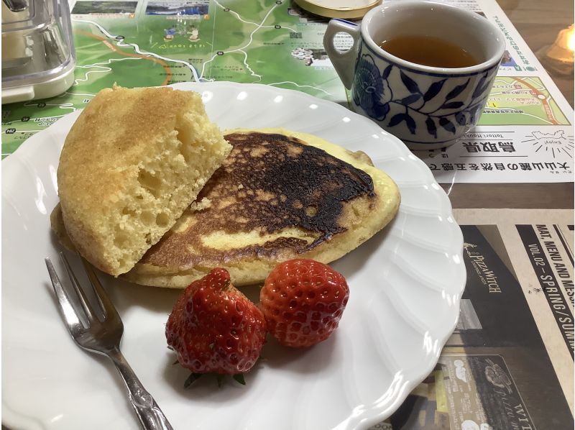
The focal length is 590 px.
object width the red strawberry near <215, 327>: 3.5 cm
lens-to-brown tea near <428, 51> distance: 32.7 cm
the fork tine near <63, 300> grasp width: 0.4 cm
